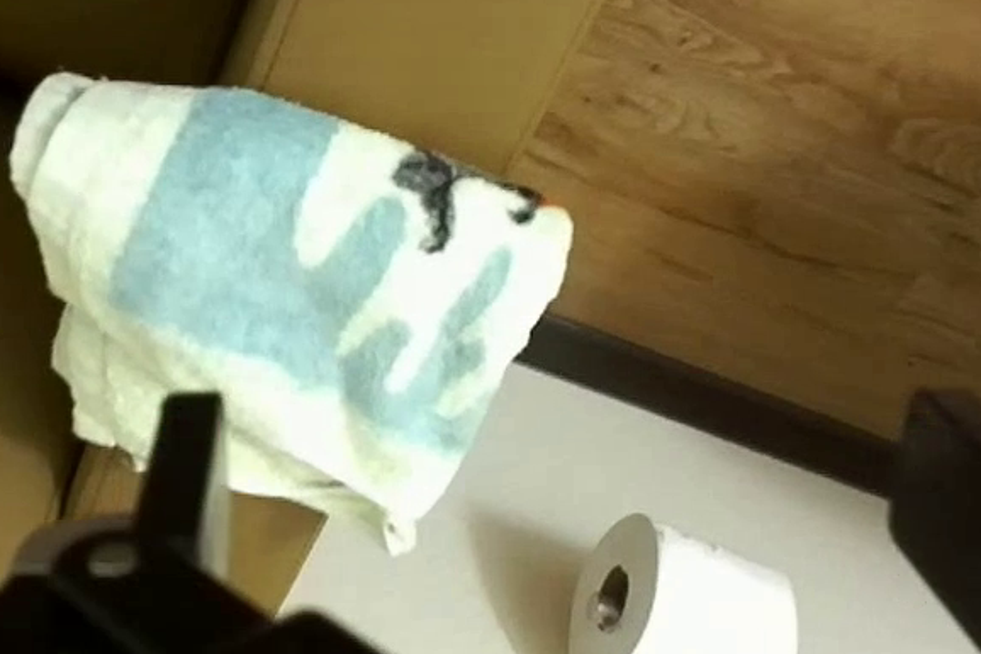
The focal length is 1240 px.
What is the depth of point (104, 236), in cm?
40.6
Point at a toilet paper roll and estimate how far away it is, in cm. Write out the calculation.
Location: (684, 614)
Edges: (569, 603), (797, 622)
Size in pixels = √((797 - 569)² + (622 - 603)²) = 229 px
True size ≈ 16.0 cm
Distance from the camera = focal length × true size / size in pixels = 1240 × 16.0 / 229 = 86.6 cm
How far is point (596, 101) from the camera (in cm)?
115.9
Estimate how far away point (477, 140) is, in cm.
43.6
